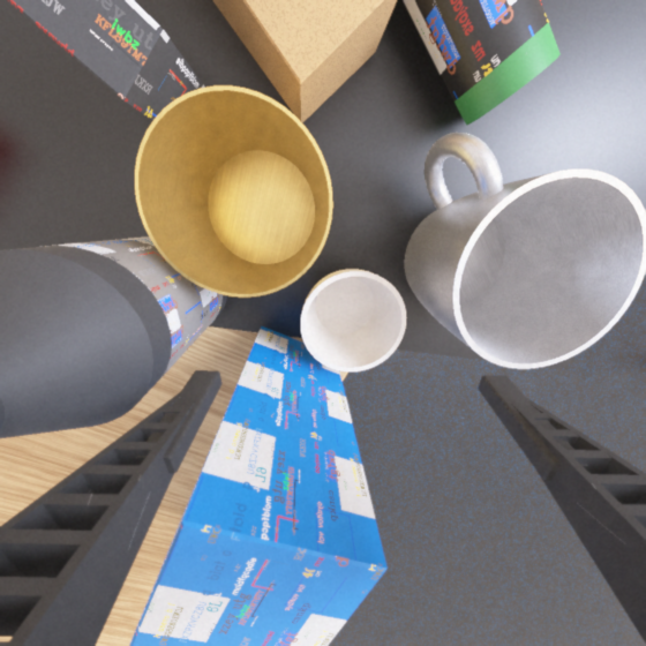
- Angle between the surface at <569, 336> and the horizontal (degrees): 90
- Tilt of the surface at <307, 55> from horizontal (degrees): 0
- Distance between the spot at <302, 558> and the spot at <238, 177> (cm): 19
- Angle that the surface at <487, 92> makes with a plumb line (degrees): 35
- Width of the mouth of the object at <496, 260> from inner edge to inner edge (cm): 9
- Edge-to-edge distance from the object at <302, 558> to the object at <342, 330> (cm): 1
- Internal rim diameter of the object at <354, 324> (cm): 6
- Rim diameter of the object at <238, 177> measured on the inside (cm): 8
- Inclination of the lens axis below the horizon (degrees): 70
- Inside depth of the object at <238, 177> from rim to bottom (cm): 8
